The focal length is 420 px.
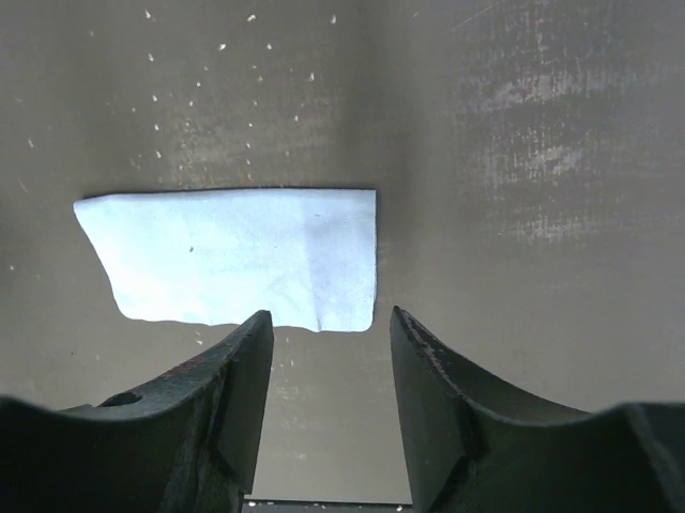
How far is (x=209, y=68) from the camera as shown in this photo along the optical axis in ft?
0.540

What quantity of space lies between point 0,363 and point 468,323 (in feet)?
0.963

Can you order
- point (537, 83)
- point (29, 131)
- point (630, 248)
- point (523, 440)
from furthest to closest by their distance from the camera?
point (29, 131)
point (630, 248)
point (537, 83)
point (523, 440)

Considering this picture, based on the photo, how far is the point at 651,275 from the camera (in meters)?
0.172

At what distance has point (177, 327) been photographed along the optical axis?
0.229 metres

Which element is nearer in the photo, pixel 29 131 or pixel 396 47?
pixel 396 47

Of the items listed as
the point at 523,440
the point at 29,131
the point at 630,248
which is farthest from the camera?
the point at 29,131

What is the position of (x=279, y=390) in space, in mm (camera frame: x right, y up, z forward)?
(-35, -74, 237)

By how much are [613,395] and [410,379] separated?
15.0 centimetres

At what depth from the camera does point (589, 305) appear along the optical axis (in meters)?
0.183

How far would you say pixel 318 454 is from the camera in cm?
25.6

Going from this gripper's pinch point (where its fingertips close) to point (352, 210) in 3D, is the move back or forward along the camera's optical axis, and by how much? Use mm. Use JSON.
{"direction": "forward", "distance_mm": 31}

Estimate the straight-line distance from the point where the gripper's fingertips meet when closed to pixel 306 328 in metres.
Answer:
0.068

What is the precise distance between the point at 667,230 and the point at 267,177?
16.3 centimetres

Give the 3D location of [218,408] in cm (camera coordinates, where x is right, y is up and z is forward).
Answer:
(-2.4, -2.8, 8.0)

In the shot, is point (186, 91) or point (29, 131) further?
point (29, 131)

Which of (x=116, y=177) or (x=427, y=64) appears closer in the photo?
(x=427, y=64)

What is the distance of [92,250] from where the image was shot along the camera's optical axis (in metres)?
0.215

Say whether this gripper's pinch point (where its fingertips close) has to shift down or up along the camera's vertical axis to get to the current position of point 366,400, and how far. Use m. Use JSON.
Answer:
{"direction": "down", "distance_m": 0.057}

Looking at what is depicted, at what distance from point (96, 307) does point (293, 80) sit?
0.168m

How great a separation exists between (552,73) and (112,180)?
0.190 meters

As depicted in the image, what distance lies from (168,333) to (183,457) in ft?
0.611

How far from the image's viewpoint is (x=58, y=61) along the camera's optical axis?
17.3cm

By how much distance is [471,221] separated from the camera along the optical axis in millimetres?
175

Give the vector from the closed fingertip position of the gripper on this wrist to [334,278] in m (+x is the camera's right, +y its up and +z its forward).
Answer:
(0.000, 0.012, 0.048)

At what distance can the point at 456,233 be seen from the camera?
0.584ft

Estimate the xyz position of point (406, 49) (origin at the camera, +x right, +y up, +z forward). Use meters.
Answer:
(0.023, 0.076, 0.150)
